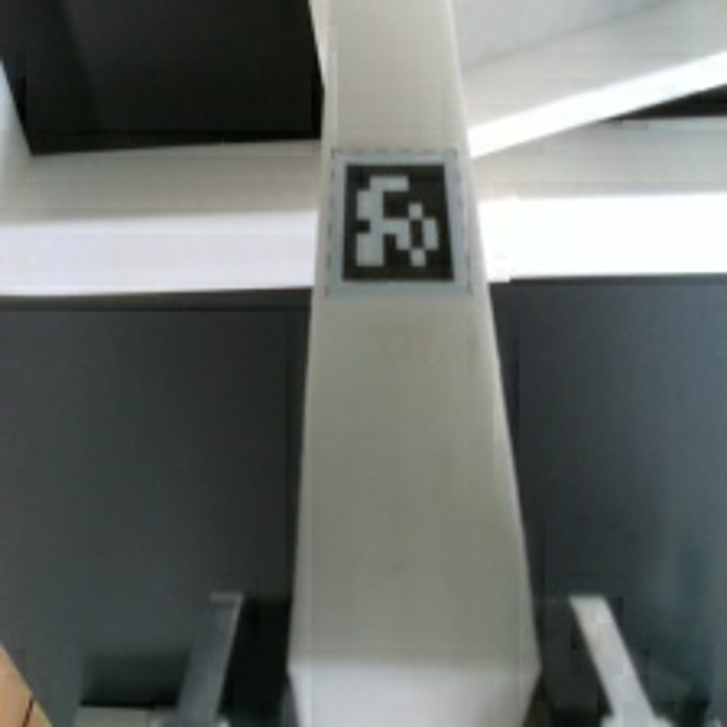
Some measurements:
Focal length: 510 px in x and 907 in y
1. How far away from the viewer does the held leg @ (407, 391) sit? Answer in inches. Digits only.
3.2
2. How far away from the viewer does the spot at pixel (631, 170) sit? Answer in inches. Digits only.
7.3
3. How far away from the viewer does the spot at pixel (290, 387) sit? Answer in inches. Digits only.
10.6
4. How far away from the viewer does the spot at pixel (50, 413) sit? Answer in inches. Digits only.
11.3
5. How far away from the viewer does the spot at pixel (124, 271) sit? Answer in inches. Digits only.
8.1
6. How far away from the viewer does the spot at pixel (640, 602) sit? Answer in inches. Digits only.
12.9
